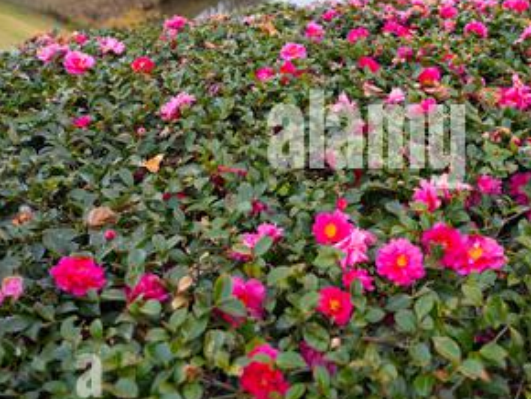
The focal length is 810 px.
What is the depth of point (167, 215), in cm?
103.8
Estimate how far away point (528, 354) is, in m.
0.856
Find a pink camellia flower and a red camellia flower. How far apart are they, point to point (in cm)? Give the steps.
Pink camellia flower: pixel (476, 257), depth ~ 91.8 cm
Red camellia flower: pixel (264, 379), depth ~ 79.0 cm
Offset in the image plane ~ 24.7 cm
Depth offset = 91.8 - 79.0 = 12.8 cm
Total distance = sqrt(offset in the image plane**2 + depth offset**2) = sqrt(24.7**2 + 12.8**2) = 27.8 cm
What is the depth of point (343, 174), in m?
1.067
